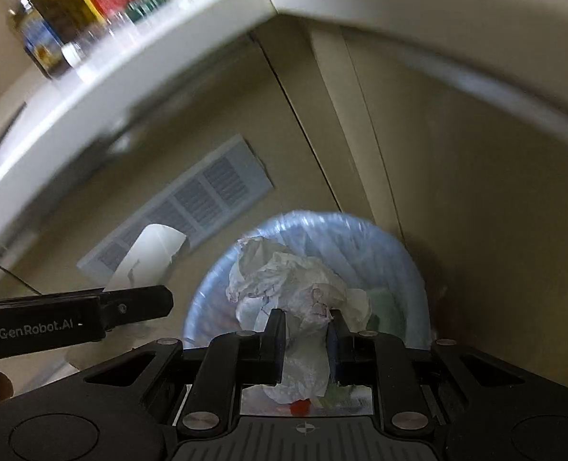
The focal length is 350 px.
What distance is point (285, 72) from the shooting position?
1.086 feet

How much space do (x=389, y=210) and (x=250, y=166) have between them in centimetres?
18.8

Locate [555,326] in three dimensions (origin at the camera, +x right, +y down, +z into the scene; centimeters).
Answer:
(20.7, 7.4, 20.7)

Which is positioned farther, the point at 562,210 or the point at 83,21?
the point at 83,21

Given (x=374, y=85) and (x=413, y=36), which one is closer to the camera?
(x=413, y=36)

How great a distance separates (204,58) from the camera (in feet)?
0.92

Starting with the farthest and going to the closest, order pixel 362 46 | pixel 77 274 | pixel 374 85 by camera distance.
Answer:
pixel 77 274, pixel 374 85, pixel 362 46

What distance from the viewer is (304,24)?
0.29 m

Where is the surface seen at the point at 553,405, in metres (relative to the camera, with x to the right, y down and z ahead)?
(0.053, 0.035, 0.049)

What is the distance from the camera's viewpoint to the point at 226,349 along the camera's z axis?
89mm

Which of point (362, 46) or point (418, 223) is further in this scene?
point (418, 223)

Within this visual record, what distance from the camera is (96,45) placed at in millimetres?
422

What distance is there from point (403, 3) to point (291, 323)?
0.514 ft

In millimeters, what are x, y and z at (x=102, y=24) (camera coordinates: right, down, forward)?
(-279, -311, 421)

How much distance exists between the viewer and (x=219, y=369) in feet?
0.26

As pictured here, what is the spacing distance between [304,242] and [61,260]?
0.914ft

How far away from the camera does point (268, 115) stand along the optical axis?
1.154 feet

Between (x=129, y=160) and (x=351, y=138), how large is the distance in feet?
0.82

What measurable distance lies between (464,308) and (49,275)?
0.48 m

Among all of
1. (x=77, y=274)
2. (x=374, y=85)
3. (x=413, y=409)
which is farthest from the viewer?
(x=77, y=274)

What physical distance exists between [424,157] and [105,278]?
0.36 meters

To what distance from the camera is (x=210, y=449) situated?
0.164 ft

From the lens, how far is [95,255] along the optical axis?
350 mm
